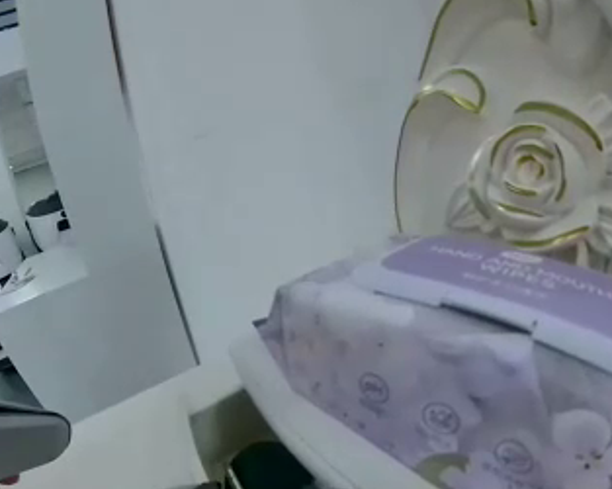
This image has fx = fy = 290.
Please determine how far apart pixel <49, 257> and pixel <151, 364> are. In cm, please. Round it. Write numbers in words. seventy-seven centimetres
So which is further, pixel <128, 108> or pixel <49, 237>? pixel <49, 237>
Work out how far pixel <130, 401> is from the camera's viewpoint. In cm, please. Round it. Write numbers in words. twenty-four centimetres
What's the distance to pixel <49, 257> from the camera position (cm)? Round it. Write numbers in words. one hundred eight centimetres
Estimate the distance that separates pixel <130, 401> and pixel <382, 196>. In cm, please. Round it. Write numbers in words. thirty-one centimetres
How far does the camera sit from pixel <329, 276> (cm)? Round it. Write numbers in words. eleven centimetres
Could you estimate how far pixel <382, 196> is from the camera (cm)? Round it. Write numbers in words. twenty-five centimetres
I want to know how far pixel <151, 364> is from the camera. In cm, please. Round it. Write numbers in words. eighty-nine centimetres
